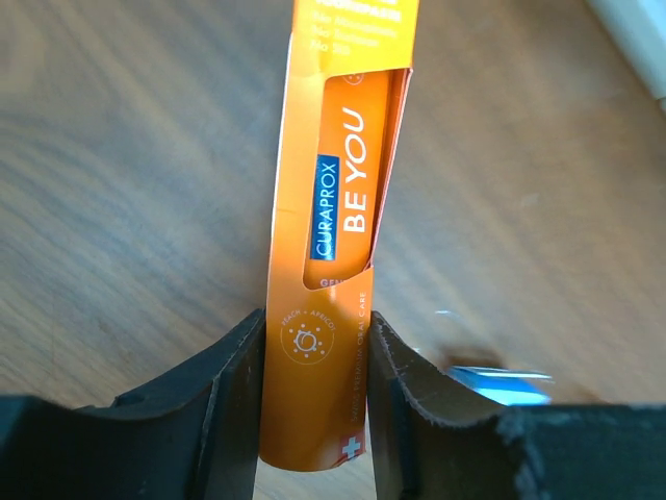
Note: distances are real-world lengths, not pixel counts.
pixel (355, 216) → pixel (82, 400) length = 157 mm
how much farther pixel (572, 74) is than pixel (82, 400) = 35 mm
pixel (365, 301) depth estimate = 128 mm
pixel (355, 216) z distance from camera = 128 mm
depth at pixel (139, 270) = 185 mm
